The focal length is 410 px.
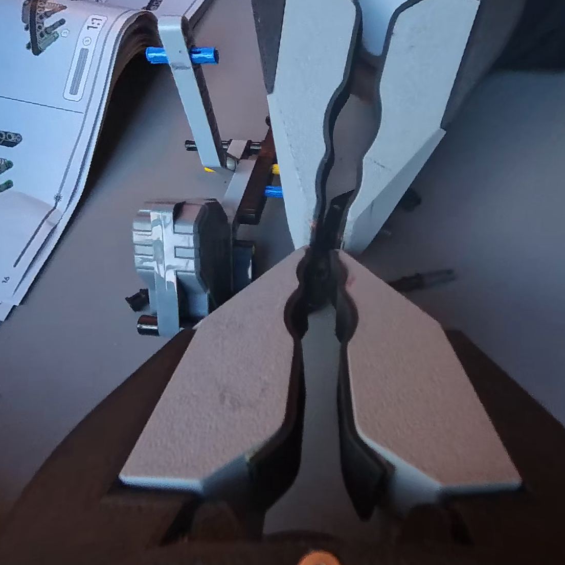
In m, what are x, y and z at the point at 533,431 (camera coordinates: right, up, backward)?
(0.044, -0.026, -0.067)

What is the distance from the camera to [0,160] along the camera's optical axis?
0.217 metres

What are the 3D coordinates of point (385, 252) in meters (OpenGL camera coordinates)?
(0.050, 0.014, -0.193)

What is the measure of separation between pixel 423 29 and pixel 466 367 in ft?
0.372

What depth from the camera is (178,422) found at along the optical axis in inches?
2.97

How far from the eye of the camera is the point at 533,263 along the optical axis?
0.187 metres

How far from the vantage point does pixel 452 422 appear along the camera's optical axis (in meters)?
0.071

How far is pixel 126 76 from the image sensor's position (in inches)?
9.91

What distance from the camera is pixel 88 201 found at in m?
0.212

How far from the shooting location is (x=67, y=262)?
19.6 centimetres

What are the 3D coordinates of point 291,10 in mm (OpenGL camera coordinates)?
(4, 91, -142)

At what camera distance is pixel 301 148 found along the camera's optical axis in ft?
0.480

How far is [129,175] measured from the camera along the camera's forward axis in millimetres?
219
